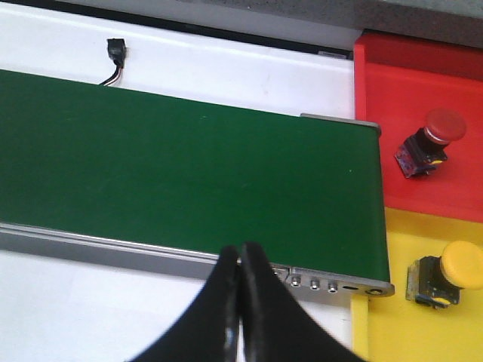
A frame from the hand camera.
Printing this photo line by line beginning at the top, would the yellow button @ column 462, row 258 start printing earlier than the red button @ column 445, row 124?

no

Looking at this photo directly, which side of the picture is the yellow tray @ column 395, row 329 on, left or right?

right

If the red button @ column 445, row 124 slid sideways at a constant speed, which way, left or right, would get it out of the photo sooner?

right

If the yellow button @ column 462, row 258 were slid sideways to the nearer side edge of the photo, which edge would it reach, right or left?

right

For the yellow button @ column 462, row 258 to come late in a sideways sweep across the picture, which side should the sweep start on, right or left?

left

